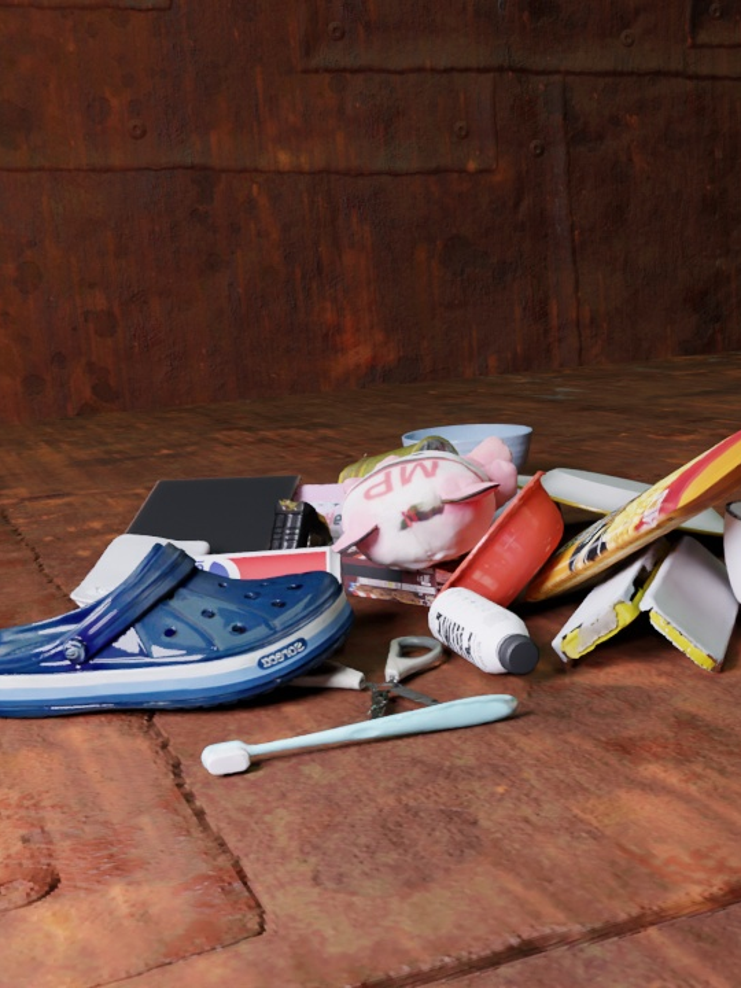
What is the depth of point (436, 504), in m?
0.96
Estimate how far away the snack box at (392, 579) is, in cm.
103.3
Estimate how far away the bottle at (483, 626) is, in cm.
81.8
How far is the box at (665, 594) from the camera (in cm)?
87.4
